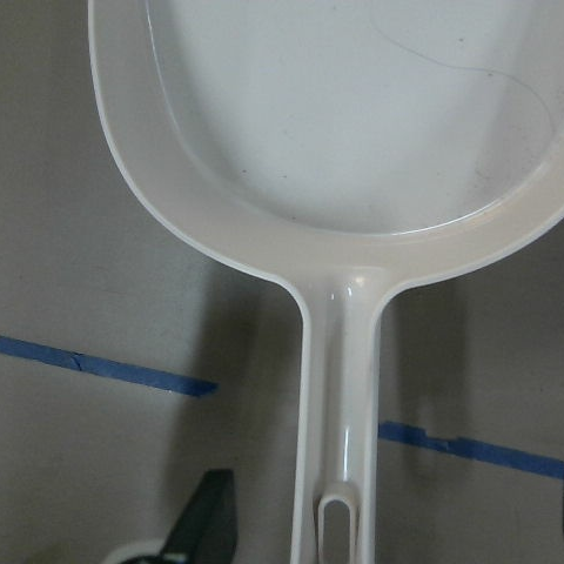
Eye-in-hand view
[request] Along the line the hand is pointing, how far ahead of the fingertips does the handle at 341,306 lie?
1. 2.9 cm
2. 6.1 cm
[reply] 2
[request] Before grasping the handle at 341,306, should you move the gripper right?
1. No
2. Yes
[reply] 1
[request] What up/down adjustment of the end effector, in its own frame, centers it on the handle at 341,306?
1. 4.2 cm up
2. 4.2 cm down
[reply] 1
